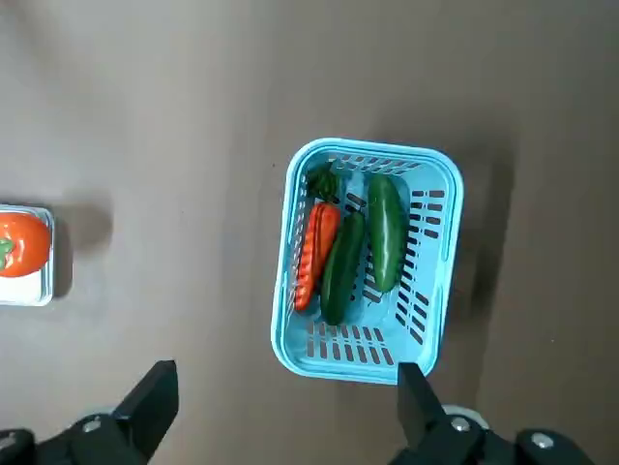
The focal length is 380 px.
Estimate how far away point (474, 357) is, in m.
0.601
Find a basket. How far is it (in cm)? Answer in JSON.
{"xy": [368, 257], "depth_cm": 57.8}
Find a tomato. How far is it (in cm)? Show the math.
Pixel: (22, 245)
Edge pixels: (25, 213), (25, 274)
Size in the image = 274 - 213 = 61 px
Actual size ≈ 8.0 cm
Depth = focal length · actual size / size in the image = 380 · 8.0 / 61 = 49.8 cm
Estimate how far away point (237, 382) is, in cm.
59.8
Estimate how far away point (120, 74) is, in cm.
54.3
